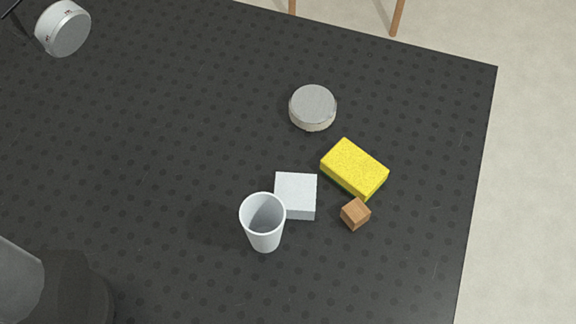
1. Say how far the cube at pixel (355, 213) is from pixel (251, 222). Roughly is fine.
Best guess: 16cm.
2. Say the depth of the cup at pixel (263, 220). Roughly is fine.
Approximately 83cm.
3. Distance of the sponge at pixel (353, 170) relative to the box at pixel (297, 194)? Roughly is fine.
Best guess: 10cm.
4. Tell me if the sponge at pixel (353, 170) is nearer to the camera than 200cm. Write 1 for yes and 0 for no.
1
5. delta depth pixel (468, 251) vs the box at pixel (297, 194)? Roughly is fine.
Something like 71cm.
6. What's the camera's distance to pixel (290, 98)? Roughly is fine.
It's roughly 93cm from the lens.
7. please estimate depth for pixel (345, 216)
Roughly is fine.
Pixel (345, 216) sits about 83cm away.
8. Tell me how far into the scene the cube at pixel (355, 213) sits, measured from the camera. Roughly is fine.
It's about 82cm away.
